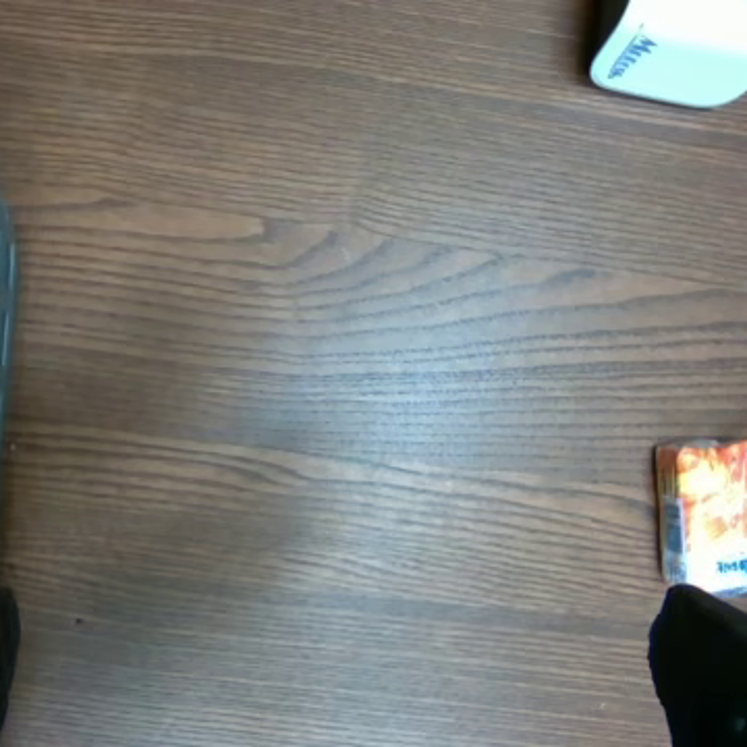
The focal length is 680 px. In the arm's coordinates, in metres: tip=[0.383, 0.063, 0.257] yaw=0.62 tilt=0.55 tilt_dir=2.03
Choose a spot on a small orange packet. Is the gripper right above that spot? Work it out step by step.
Small orange packet: pixel (714, 480)
Where the gripper would land: (275, 483)
Gap right in the image: about 0.227 m
Gap up in the image: about 0.004 m
Image right, in the arm's axes = (cos(yaw), sin(yaw)) = (cos(0.62), sin(0.62)) = (0.814, 0.581)
Image up, in the arm's axes = (-sin(yaw), cos(yaw)) = (-0.581, 0.814)
Move = gap right * image right + gap up * image up = 0.227 * (0.814, 0.581) + 0.004 * (-0.581, 0.814) = (0.182, 0.135) m
New position = tip + move = (0.383, 0.063) + (0.182, 0.135) = (0.565, 0.198) m
Distance to move = sqrt(0.182^2 + 0.135^2) = 0.227 m
Lined up (within 0.02 m)? 0.227 >= 0.02, so no
